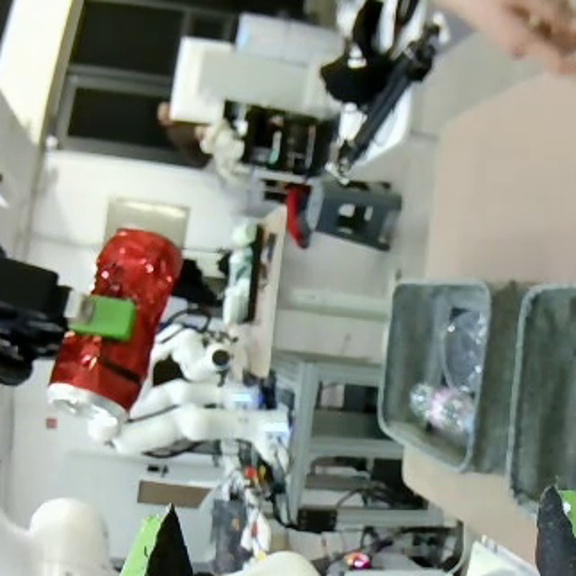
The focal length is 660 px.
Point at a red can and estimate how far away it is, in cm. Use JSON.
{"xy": [97, 375], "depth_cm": 37.3}
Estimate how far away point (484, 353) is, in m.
0.69
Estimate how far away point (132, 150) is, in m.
5.44
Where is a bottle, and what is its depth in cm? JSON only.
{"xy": [444, 407], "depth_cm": 83.8}
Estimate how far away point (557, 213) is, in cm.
72.4
